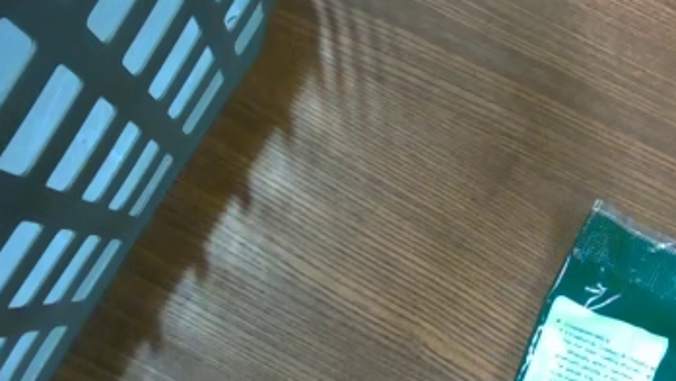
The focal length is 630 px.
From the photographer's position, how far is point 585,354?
0.831 feet

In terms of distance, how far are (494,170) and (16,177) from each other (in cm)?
19.5

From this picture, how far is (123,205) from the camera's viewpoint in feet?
0.735

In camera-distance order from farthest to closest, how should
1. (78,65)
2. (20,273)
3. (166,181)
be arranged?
1. (166,181)
2. (20,273)
3. (78,65)

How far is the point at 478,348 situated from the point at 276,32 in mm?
173

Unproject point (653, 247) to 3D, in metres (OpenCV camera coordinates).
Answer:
(0.142, 0.025, 0.268)

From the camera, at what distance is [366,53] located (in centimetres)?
30.3

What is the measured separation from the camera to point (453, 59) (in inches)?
11.76

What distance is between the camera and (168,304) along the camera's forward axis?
28.6 cm

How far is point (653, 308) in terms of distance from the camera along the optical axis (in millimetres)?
256

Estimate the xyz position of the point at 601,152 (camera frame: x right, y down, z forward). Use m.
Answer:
(0.122, -0.018, 0.283)

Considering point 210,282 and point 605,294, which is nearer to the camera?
point 605,294

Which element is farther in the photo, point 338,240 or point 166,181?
point 338,240

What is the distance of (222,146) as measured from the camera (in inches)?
11.76

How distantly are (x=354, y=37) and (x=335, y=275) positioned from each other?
11.1 cm

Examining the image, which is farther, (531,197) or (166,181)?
(531,197)

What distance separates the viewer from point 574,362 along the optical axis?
0.253 metres

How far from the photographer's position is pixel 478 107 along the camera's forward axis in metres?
0.293

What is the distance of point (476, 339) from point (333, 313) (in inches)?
2.55

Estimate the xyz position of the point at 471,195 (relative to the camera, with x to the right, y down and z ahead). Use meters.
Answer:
(0.061, 0.002, 0.284)

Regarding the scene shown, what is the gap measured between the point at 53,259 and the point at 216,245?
3.84 inches

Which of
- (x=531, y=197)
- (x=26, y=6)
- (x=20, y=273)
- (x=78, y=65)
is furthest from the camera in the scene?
(x=531, y=197)

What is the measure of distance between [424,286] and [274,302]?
0.067 meters
